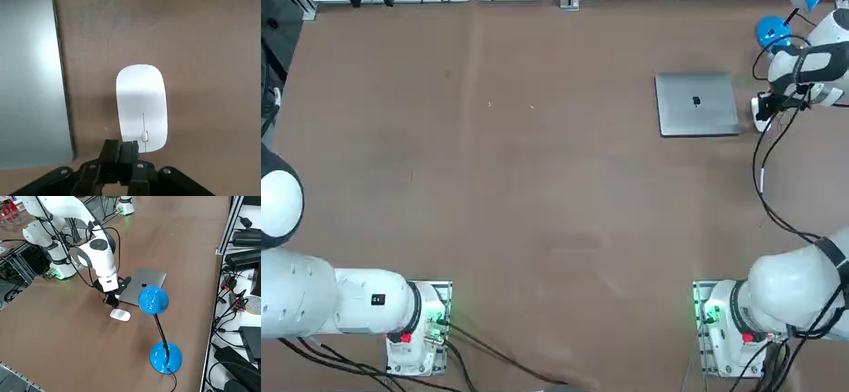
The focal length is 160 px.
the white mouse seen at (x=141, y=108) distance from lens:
19 centimetres
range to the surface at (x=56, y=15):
18 centimetres
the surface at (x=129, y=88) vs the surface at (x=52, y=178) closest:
the surface at (x=52, y=178)
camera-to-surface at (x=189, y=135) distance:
21 centimetres
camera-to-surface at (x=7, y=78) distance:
19 centimetres
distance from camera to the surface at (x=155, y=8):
19 centimetres
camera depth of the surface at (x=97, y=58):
19 centimetres
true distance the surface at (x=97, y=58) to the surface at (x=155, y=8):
9 centimetres
